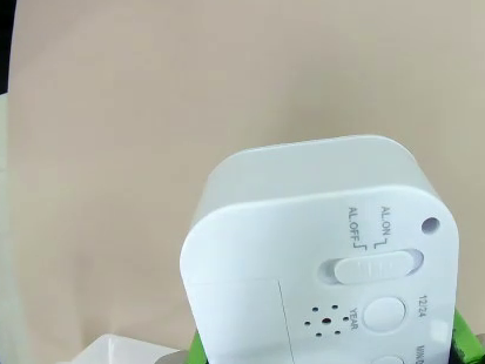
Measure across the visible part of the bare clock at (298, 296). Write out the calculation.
True span ≈ 6.8 cm
Edges: (189, 301), (456, 290)
Span in pixels = √((456 - 189)² + (301 - 290)²) = 267 px
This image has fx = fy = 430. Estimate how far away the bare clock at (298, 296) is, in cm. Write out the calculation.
Distance = focal length × true span / span in pixels = 430 × 6.8 / 267 = 11.0 cm
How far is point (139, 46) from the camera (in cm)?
35.9
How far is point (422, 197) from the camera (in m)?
0.093
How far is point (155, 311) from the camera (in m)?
0.436
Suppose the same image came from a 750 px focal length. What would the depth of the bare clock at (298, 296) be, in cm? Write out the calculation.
Distance = focal length × true span / span in pixels = 750 × 6.8 / 267 = 19.1 cm
